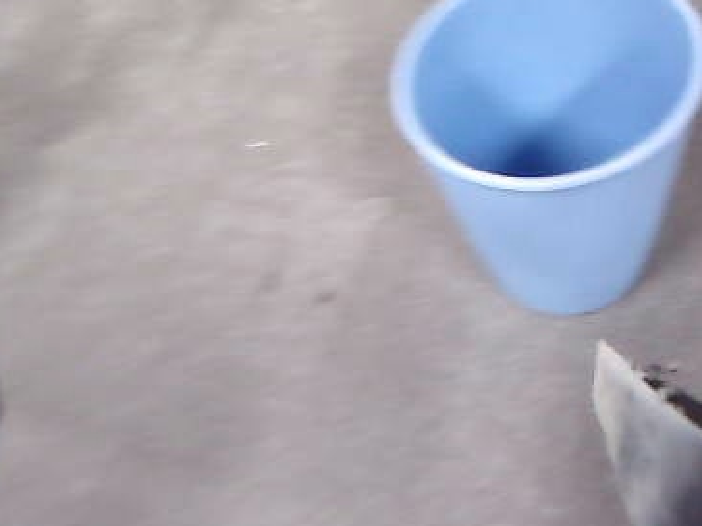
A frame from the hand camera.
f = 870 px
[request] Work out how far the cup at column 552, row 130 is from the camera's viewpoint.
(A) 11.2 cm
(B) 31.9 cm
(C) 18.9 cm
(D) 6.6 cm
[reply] (B) 31.9 cm
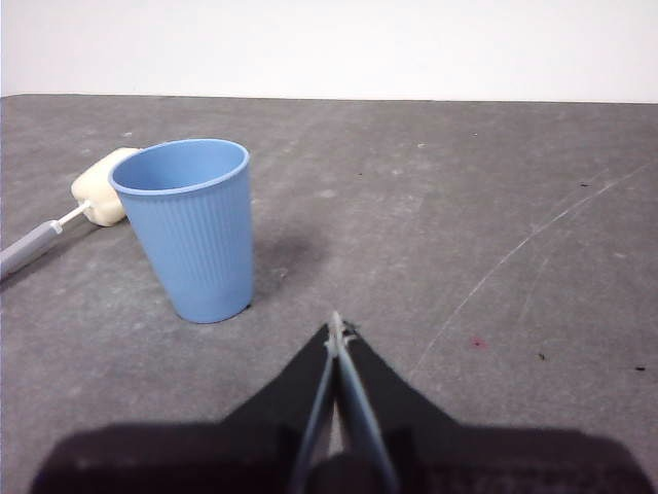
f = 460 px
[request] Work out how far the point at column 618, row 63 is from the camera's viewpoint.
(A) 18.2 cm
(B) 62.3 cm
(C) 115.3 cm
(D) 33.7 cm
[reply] (B) 62.3 cm
